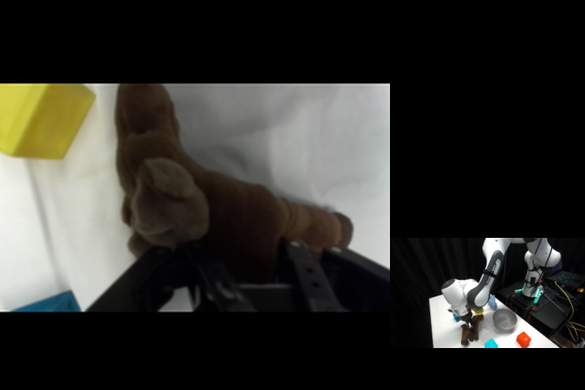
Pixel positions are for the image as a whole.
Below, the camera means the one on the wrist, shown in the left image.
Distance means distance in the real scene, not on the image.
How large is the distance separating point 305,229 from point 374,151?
0.320 feet

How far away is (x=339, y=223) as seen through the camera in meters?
0.16

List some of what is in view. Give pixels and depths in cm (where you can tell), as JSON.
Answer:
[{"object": "deer", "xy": [200, 198]}, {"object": "yellow block", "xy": [40, 116], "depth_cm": 12.4}]

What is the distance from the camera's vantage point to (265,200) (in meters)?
0.13

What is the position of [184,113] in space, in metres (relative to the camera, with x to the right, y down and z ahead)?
(-0.008, -0.061, 0.165)

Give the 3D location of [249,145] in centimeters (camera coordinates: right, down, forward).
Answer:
(4.2, -3.8, 17.0)

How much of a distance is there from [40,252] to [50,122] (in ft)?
0.34

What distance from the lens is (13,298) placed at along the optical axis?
0.18 meters

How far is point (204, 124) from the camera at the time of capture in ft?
0.55

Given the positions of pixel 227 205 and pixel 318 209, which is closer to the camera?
pixel 227 205

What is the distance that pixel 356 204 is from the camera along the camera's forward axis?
181 millimetres

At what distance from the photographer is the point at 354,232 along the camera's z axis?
0.18m

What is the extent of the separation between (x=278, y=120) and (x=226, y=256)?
0.11 metres

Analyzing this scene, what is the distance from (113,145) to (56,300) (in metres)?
0.13

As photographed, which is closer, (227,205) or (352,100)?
(227,205)

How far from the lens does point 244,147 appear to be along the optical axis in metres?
0.17

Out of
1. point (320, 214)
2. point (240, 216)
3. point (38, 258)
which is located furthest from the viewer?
point (38, 258)

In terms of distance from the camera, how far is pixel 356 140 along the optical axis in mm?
174
